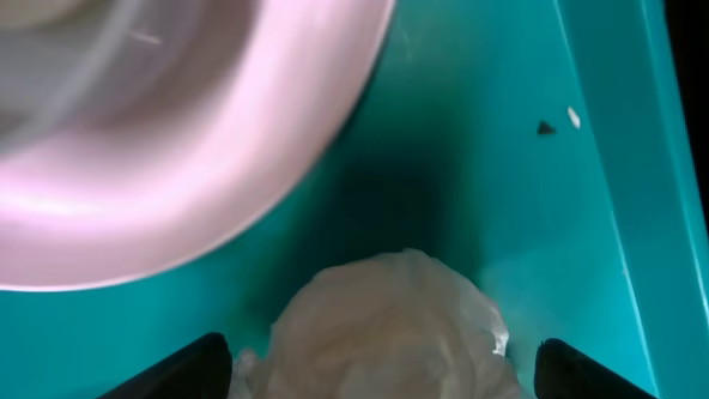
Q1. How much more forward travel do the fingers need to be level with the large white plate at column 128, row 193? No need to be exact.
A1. around 0.03 meters

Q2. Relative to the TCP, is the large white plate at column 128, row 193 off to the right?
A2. no

